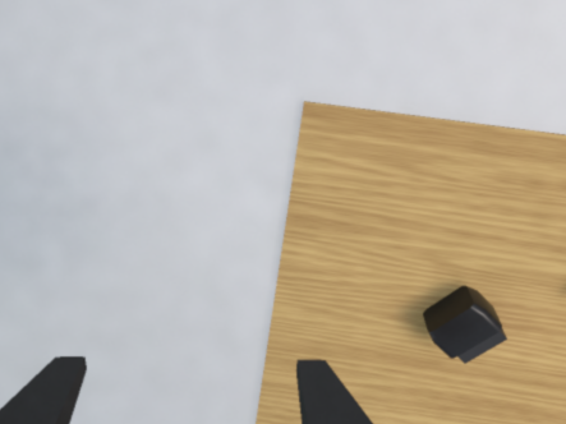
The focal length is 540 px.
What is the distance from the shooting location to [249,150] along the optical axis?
0.228m

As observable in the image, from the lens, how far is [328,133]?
0.222 metres

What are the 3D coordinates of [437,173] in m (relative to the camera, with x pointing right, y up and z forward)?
(0.063, 0.016, 0.228)

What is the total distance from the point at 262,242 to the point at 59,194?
0.312 ft

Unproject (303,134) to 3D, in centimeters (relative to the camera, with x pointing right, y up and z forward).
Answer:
(0.8, 3.1, 22.3)

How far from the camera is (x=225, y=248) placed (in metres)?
0.251

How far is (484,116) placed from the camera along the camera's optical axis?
218 millimetres

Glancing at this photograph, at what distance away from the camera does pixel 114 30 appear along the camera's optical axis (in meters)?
0.209

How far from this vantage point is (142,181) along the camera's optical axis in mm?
237

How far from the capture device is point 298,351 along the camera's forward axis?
275mm

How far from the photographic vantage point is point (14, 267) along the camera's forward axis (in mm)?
262

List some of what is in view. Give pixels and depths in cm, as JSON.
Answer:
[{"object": "plug", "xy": [464, 325], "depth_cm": 23.9}]
